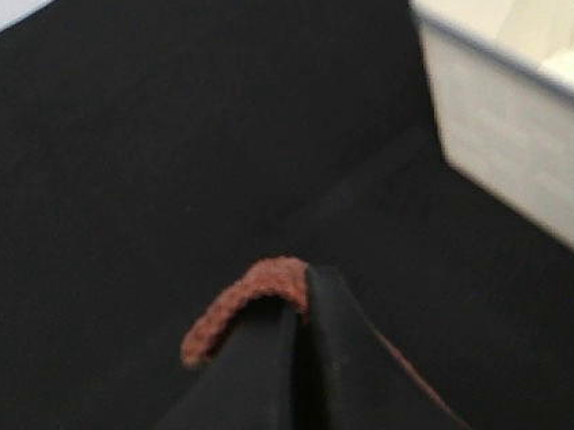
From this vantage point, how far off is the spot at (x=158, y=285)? 672 millimetres
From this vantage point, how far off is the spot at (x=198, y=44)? 883 millimetres
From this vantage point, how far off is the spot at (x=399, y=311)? 600 millimetres
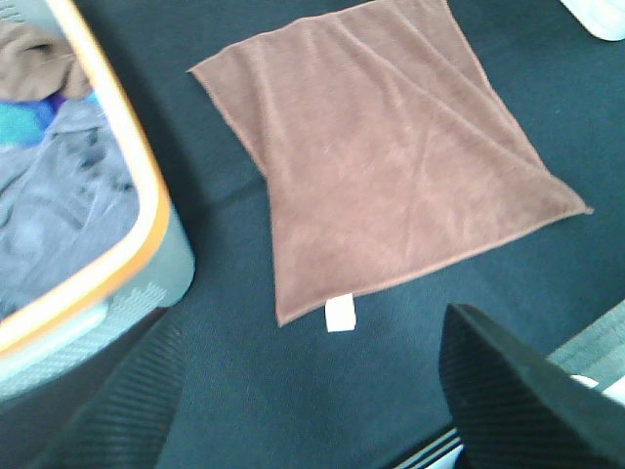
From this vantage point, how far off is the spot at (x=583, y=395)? 79 millimetres
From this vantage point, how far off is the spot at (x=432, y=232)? 494 millimetres
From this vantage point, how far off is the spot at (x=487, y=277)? 479 millimetres
